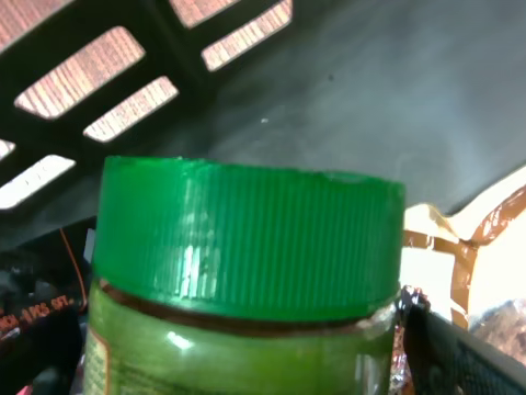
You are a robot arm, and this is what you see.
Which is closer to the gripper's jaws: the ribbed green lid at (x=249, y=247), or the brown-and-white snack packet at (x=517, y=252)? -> closer: the ribbed green lid
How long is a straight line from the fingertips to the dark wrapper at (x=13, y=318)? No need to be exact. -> Roughly 8 centimetres.
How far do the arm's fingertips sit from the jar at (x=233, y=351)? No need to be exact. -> Estimated at 4 centimetres.
